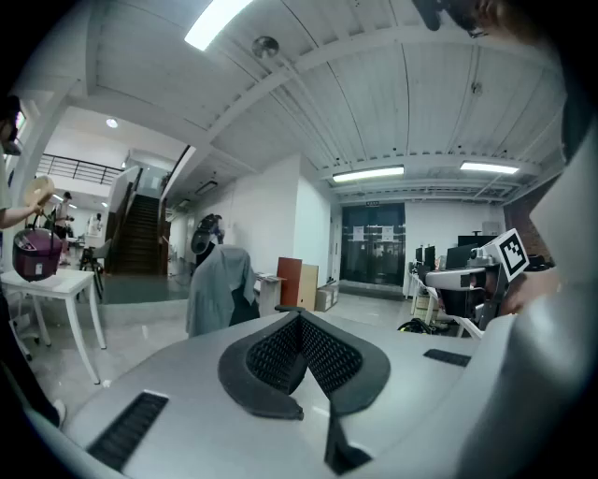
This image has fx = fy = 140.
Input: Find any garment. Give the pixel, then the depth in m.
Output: (216, 288), 0.74m
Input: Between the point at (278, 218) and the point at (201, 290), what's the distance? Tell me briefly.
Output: Close to 1.87m.
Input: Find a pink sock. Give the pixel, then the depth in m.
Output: No pink sock in view, so I can't say.
